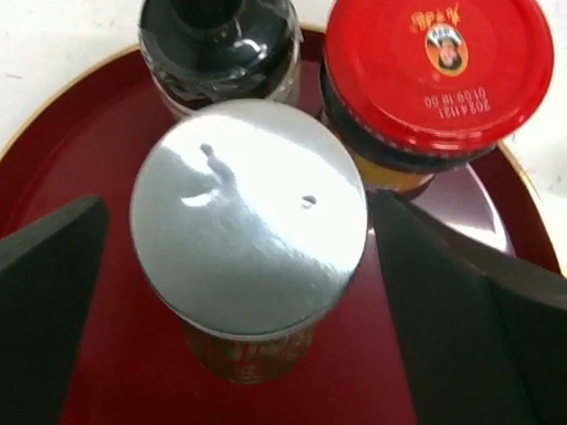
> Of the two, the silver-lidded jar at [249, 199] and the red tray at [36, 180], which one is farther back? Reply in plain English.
The red tray, by depth.
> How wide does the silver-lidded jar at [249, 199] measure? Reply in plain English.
Something like 5.7 centimeters.
